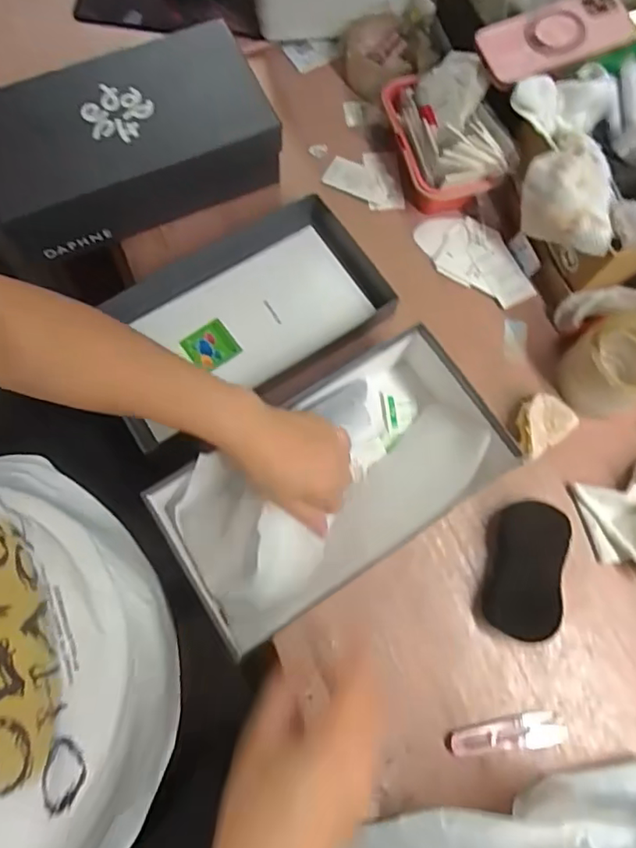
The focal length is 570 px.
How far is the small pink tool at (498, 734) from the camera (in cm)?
50.0
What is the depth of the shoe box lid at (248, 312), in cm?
62.1
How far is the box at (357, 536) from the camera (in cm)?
52.7
